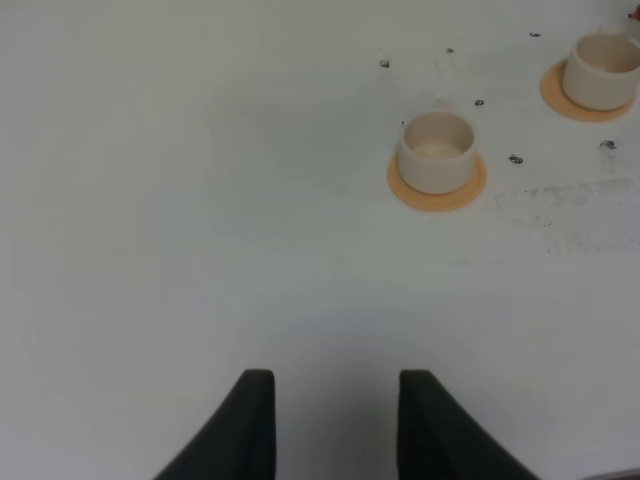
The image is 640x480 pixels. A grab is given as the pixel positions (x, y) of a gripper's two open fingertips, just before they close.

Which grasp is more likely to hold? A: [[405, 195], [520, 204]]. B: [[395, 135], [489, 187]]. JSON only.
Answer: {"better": "B", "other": "slips"}

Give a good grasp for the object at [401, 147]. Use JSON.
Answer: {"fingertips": [[383, 159], [490, 166]]}

